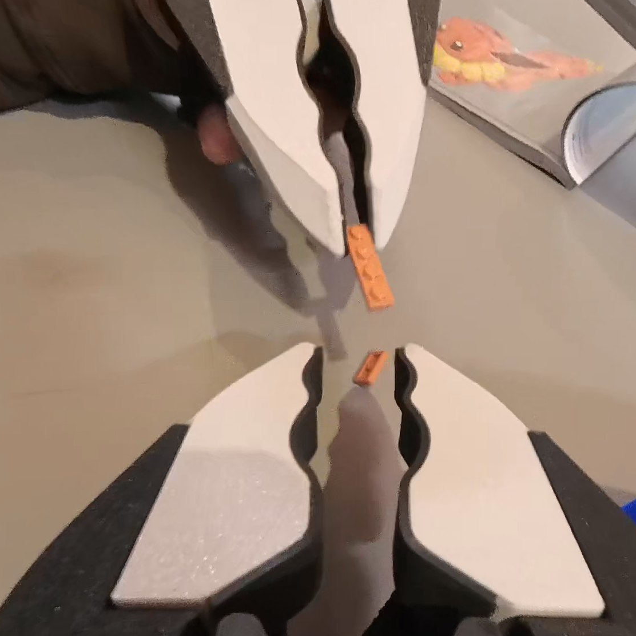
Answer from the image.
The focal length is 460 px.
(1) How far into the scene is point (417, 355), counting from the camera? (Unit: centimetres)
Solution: 11.8 cm
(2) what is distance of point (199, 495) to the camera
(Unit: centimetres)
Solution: 7.7 cm
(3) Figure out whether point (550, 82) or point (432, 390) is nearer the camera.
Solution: Point (432, 390)
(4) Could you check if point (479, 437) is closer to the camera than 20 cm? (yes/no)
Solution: Yes
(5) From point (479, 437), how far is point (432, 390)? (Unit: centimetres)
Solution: 1.8 cm
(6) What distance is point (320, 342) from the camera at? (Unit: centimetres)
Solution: 19.5 cm
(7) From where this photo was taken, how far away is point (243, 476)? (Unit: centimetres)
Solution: 8.1 cm
